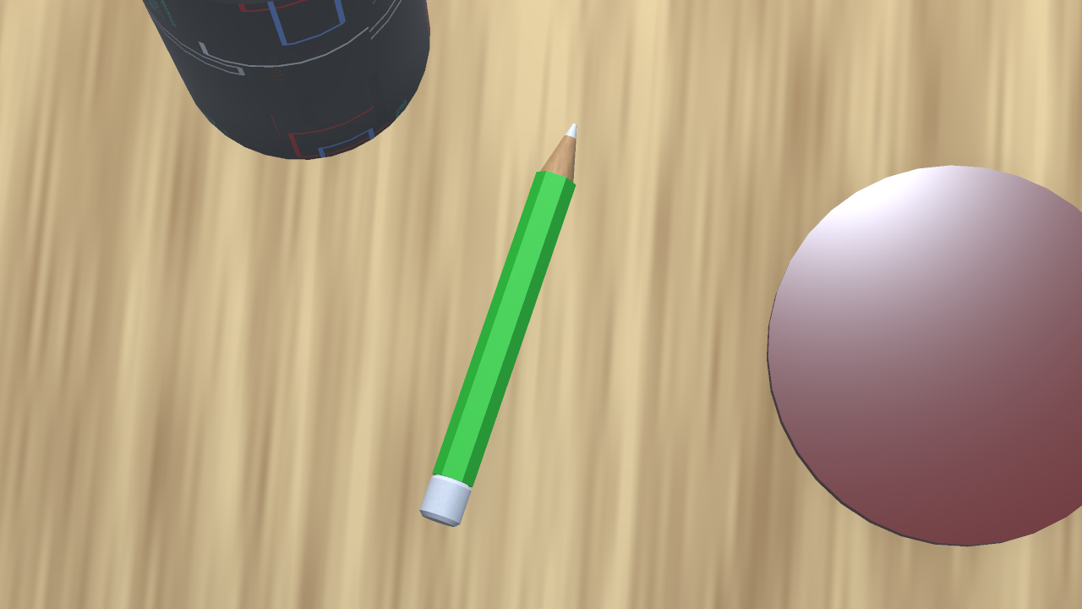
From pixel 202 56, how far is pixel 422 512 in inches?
4.81

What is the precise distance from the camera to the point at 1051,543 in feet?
1.869

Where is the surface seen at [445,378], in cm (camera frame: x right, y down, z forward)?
(-2.3, 1.7, 57.7)

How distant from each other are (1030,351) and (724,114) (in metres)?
0.092

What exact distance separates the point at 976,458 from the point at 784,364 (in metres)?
0.049

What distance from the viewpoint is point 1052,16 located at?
23.37 inches

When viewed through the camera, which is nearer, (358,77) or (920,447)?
(358,77)

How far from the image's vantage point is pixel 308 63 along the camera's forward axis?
0.506 metres

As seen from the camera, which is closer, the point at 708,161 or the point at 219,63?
the point at 219,63

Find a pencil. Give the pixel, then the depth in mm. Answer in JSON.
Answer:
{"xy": [501, 337], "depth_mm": 569}

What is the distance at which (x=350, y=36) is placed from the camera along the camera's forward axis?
502 millimetres

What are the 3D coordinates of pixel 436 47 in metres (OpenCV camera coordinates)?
(-0.025, -0.062, 0.592)

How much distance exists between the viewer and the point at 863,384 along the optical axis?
0.573 meters

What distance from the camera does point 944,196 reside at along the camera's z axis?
22.88 inches

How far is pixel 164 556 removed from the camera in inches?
22.38

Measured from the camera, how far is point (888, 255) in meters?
0.578

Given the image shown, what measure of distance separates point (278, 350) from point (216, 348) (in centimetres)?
1.5
